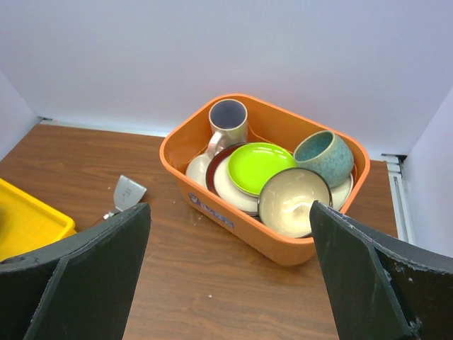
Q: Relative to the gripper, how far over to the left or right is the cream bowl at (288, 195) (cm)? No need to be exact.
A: right: 10 centimeters
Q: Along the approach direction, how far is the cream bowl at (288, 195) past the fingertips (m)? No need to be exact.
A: 0.22 meters
